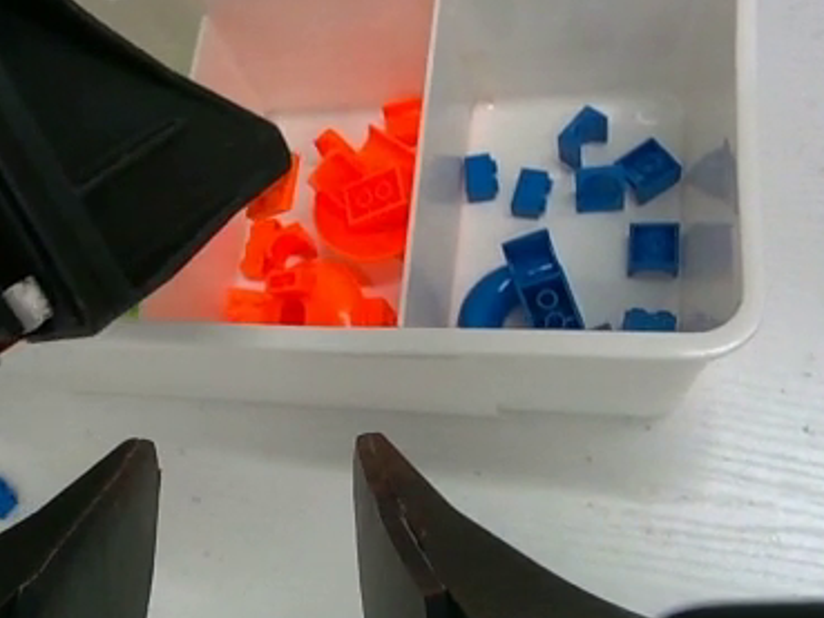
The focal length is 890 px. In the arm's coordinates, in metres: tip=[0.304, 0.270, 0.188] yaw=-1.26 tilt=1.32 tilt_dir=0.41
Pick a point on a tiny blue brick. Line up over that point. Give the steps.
Tiny blue brick: pixel (483, 177)
Going straight down, the gripper lands at: (454, 590)
Error right in the picture ≈ 0.028 m
Error up in the picture ≈ 0.141 m
Picture right, in the arm's axes = (cos(yaw), sin(yaw)) = (cos(-1.26), sin(-1.26)) = (0.306, -0.952)
Picture up, in the arm's axes = (-sin(yaw), cos(yaw)) = (0.952, 0.306)
Move = error right × picture right + error up × picture up = 0.028 × (0.306, -0.952) + 0.141 × (0.952, 0.306) = (0.143, 0.016) m
Target = tip + move = (0.304, 0.270) + (0.143, 0.016) = (0.447, 0.286) m
Length of the move = √(0.143² + 0.016²) = 0.144 m
Lined up before the move (within 0.02 m)? 0.144 ≥ 0.02, so no
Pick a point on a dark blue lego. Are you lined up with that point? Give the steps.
Dark blue lego: pixel (586, 128)
Going straight down, the gripper lands at: (454, 590)
Error right in the picture ≈ 0.064 m
Error up in the picture ≈ 0.147 m
Picture right, in the arm's axes = (cos(yaw), sin(yaw)) = (cos(-1.26), sin(-1.26)) = (0.306, -0.952)
Picture up, in the arm's axes = (-sin(yaw), cos(yaw)) = (0.952, 0.306)
Move = error right × picture right + error up × picture up = 0.064 × (0.306, -0.952) + 0.147 × (0.952, 0.306) = (0.160, -0.016) m
Target = tip + move = (0.304, 0.270) + (0.160, -0.016) = (0.464, 0.254) m
Length of the move = √(0.160² + (-0.016)²) = 0.161 m
Lined up (within 0.02 m)? 0.161 ≥ 0.02, so no
